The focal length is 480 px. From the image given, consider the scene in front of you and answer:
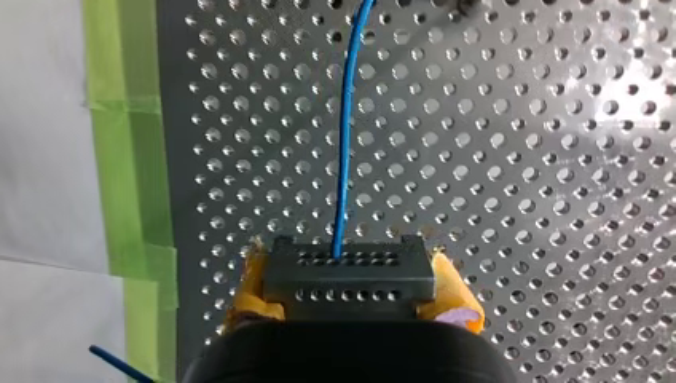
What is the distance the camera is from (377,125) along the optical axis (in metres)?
0.298

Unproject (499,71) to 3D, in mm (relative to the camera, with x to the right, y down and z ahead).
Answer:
(94, -79, 283)

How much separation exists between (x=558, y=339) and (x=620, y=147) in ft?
0.420

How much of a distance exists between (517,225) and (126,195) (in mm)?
261

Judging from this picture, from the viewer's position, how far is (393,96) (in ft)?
0.958

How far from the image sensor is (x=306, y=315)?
0.394 ft

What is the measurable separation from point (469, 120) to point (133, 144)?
8.65 inches

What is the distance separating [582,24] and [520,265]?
14.6cm

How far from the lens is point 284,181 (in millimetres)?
315

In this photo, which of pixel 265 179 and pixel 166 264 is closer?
pixel 265 179

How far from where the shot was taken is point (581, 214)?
0.293 meters

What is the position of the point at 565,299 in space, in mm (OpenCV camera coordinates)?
(143, 60, 307)

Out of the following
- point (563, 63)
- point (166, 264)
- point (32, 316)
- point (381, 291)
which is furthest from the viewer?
point (32, 316)

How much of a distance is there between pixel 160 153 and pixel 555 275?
0.883 feet

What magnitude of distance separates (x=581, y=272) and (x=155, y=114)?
0.291m

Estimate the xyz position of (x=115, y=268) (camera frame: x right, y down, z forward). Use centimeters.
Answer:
(-16.2, 4.6, 34.8)

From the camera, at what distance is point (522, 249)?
30.3cm

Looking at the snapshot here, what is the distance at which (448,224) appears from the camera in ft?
1.003

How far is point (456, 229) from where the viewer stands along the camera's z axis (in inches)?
12.12

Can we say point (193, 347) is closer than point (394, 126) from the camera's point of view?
No

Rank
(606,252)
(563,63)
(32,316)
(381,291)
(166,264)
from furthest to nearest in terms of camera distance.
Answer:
(32,316) > (166,264) > (606,252) > (563,63) > (381,291)

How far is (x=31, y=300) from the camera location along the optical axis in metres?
0.370

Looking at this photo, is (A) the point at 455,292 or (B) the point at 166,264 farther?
(B) the point at 166,264
